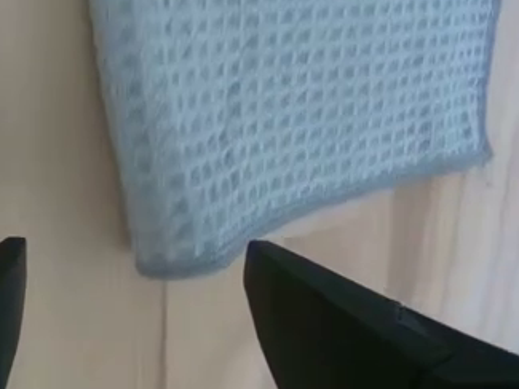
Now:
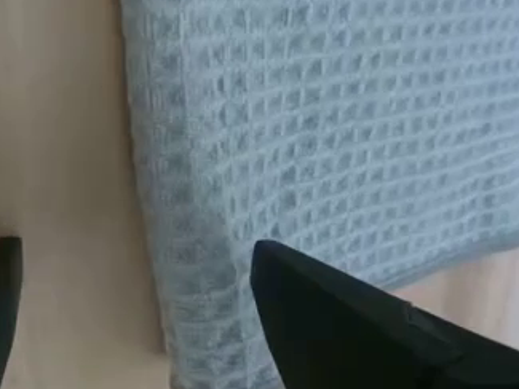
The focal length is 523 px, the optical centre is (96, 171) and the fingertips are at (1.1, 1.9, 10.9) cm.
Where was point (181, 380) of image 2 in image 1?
[141, 257]
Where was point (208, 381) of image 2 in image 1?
[163, 252]
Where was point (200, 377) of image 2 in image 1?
[156, 249]
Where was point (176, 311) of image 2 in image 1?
[139, 218]
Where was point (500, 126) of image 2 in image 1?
[433, 59]
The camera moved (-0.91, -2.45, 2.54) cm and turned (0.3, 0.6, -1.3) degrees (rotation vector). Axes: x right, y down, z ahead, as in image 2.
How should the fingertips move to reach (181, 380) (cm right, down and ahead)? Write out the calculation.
Match in image 1: (141, 257)
Lens distortion: small
Corrected for the turn = (141, 257) rotated by (-0.3, -0.6, 1.3) degrees = (134, 261)
Parallax in y = 261 − 380 = -119 px
Pixels from centre = 261 − 171 = 90 px
Depth = (focal length × move down − pixels from centre × move ahead) ÷ parallax = (523 × (-2.45) − 90 × 2.54) ÷ (-119) = (-1281.35 − 228.6) ÷ (-119) = -1509.95 ÷ (-119) = 12.7 cm
Right of the camera = (x − centre x) × depth ÷ focal length = (181 − 96) × 12.7 ÷ 523 = 2.1 cm
Down from the camera = (y − centre y) × depth ÷ focal length = (380 − 171) × 12.7 ÷ 523 = 5.1 cm
Offset = (right, down, depth) − fingertips = (2.1, 5.1, 12.7) − (1.1, 1.9, 10.9) = (1.0, 3.2, 1.8) cm
Between the fingers? no
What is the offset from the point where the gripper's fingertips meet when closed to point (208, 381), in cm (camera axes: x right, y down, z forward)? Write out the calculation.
Match in image 1: (163, 252)
Lens distortion: small
Corrected for the turn = (163, 252) rotated by (-0.3, -0.6, 1.3) degrees = (156, 256)
Parallax in y = 256 − 381 = -125 px
Pixels from centre = 256 − 171 = 85 px
Depth = (focal length × move down − pixels from centre × move ahead) ÷ parallax = (523 × (-2.45) − 85 × 2.54) ÷ (-125) = (-1281.35 − 215.9) ÷ (-125) = -1497.25 ÷ (-125) = 12.0 cm
Right of the camera = (x − centre x) × depth ÷ focal length = (208 − 96) × 12.0 ÷ 523 = 2.6 cm
Down from the camera = (y − centre y) × depth ÷ focal length = (381 − 171) × 12.0 ÷ 523 = 4.8 cm
Offset = (right, down, depth) − fingertips = (2.6, 4.8, 12.0) − (1.1, 1.9, 10.9) = (1.5, 2.9, 1.1) cm
Between the fingers? no
